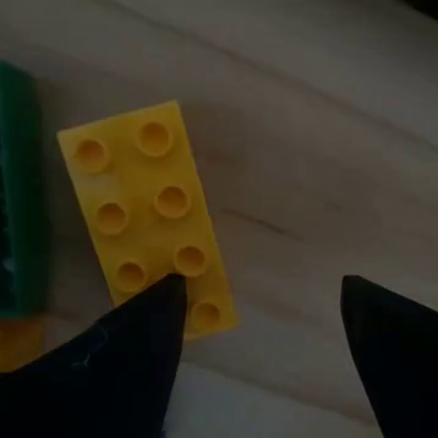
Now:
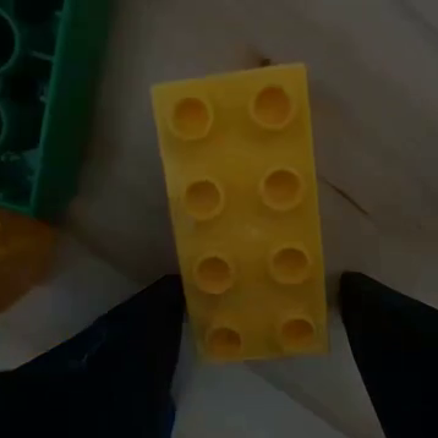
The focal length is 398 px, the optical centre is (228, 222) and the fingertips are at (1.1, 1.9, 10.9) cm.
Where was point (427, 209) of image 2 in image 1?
[328, 213]
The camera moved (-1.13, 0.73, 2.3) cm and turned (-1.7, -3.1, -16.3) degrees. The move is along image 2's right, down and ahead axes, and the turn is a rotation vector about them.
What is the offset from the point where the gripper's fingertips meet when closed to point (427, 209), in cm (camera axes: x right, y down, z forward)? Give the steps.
Match in image 1: (328, 213)
Lens distortion: small
With the camera's turn undone = (328, 213) rotated by (1.7, 3.1, 16.3) degrees = (351, 233)
Disparity in x = 351 - 427 = -76 px
Pixels from centre = 351 - 228 = 123 px
Depth = (focal length × move right - pixels from centre × move ahead) / disparity = (398 × (-1.13) - 123 × 2.3) / (-76) = (-449.74 - 282.9) / (-76) = -732.64 / (-76) = 9.6 cm
Right of the camera = (x - centre x) × depth / focal length = (427 - 228) × 9.6 / 398 = 4.8 cm
Down from the camera = (y - centre y) × depth / focal length = (209 - 222) × 9.6 / 398 = -0.3 cm
Offset = (right, down, depth) - fingertips = (4.8, -0.3, 9.6) - (1.1, 1.9, 10.9) = (3.7, -2.2, -1.3) cm
Is that point where the fingertips would close? no
